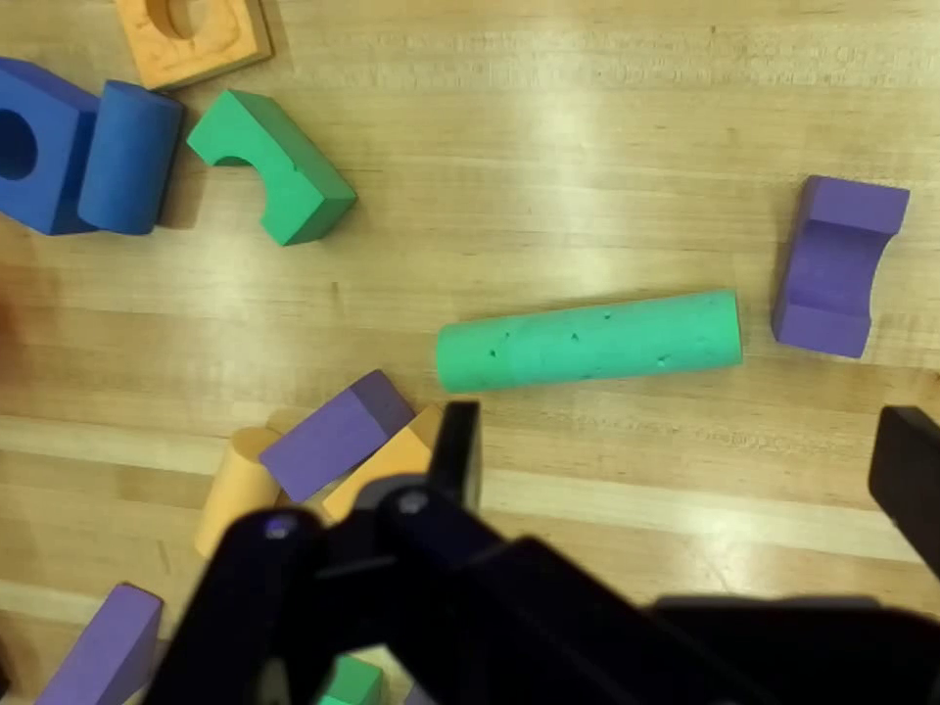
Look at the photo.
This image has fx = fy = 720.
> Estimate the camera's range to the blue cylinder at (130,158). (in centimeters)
around 39.3 centimeters
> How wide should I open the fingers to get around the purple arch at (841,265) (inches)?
around 1.6 inches
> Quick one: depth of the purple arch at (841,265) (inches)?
around 13.0 inches
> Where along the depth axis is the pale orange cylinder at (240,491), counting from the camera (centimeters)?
around 42.1 centimeters
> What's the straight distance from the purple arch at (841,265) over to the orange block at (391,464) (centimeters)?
around 25.0 centimeters
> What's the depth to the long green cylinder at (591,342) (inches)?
around 13.9 inches
